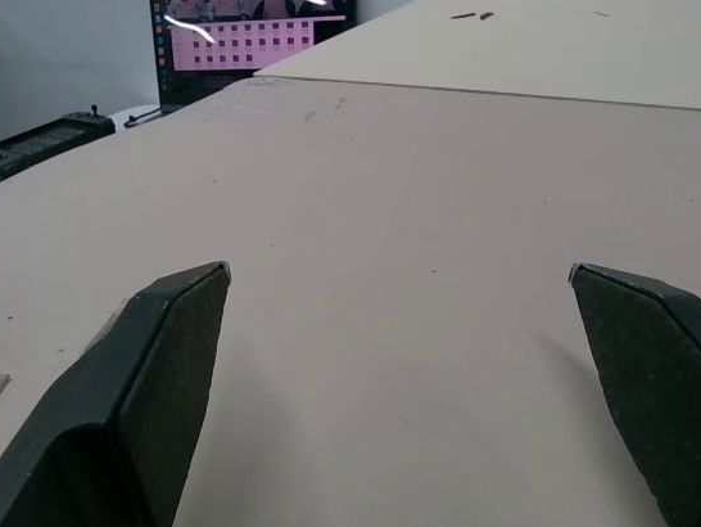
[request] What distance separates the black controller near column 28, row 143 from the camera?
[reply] Maybe 78.7 centimetres.
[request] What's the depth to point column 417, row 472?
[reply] That's 10.1 centimetres.
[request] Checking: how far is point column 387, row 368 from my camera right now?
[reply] I'd say 12.4 centimetres.
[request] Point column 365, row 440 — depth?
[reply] Maybe 10.9 centimetres.
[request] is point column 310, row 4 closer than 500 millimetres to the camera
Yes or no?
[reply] no
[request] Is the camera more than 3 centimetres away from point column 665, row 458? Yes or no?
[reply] yes
